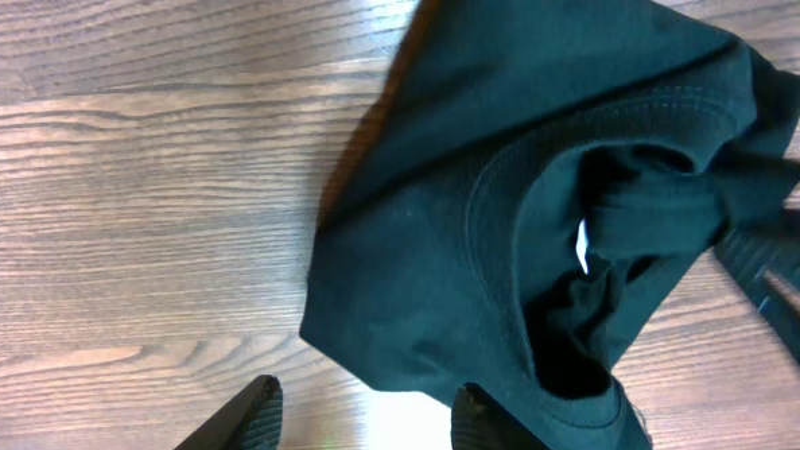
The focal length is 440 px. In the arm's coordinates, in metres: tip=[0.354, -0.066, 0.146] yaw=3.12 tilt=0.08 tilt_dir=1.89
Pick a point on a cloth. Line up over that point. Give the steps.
Cloth: pixel (591, 112)
Going straight down, the gripper lands at: (362, 169)
Gap right in the image ≈ 0.095 m
Gap up in the image ≈ 0.034 m
Image right, in the arm's axes = (cos(yaw), sin(yaw)) = (cos(3.12), sin(3.12)) = (-1.000, 0.022)
Image up, in the arm's axes = (-sin(yaw), cos(yaw)) = (-0.022, -1.000)
Move = gap right × image right + gap up × image up = 0.095 × (-1.000, 0.022) + 0.034 × (-0.022, -1.000) = (-0.096, -0.032) m
Goal = tip + move = (0.354, -0.066) + (-0.096, -0.032) = (0.258, -0.098) m
Length of the move = √((-0.096)² + (-0.032)²) = 0.101 m
Lined up before moving (within 0.02 m)? 0.101 ≥ 0.02, so no
